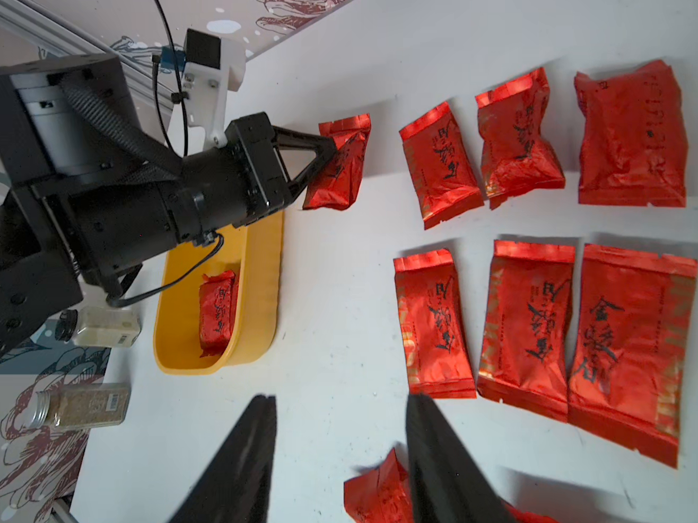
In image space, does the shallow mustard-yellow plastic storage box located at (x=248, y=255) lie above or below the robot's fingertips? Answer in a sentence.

The shallow mustard-yellow plastic storage box located at (x=248, y=255) appears above the robot's fingertips in the shot.

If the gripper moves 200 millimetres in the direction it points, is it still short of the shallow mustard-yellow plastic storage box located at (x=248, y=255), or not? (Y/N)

Y

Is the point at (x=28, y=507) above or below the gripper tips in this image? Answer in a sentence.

The point at (x=28, y=507) appears below the gripper tips in the image.

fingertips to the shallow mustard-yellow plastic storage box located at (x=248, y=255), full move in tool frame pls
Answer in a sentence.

It's 0.095 metres to the left, 0.122 metres down and 0.254 metres forward.

